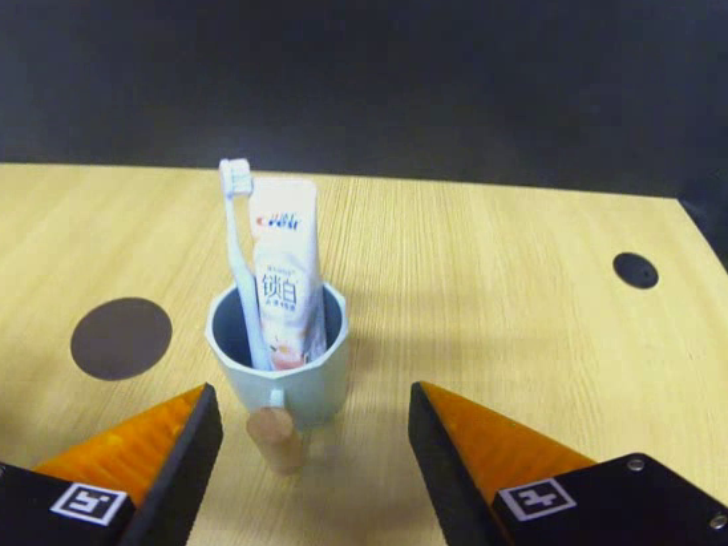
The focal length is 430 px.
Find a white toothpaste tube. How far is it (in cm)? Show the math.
Position in the image: (282, 198)
Opposite edges: (255, 275), (319, 271)
Apparent span = √((319 − 255)² + (275 − 271)²) = 64 px
True span ≈ 3.2 cm
Distance = focal length × true span / apparent span = 430 × 3.2 / 64 = 21.5 cm
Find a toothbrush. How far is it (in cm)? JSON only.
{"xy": [234, 169], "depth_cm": 22.7}
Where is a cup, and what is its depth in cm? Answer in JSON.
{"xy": [306, 391], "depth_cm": 20.7}
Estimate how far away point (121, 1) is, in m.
0.354
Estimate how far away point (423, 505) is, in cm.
18.8
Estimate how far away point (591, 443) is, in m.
0.198
